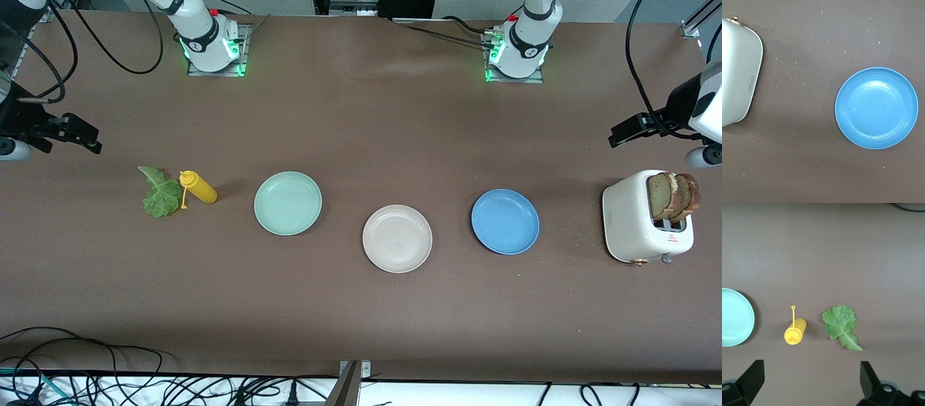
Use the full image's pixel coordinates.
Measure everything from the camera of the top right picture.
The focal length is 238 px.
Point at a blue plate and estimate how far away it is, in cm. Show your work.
Location: (877, 107)
Edges: (847, 137), (906, 78)
Span in the image = sqrt((906 - 847)**2 + (137 - 78)**2) = 83 px
Physical span ~ 19.9 cm
Depth = focal length * physical span / span in the image = 238 * 19.9 / 83 = 57.1 cm
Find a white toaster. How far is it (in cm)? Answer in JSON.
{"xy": [736, 55], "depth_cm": 44.2}
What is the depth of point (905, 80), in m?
0.549
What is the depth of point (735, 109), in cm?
51.0
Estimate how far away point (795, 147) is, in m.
0.624
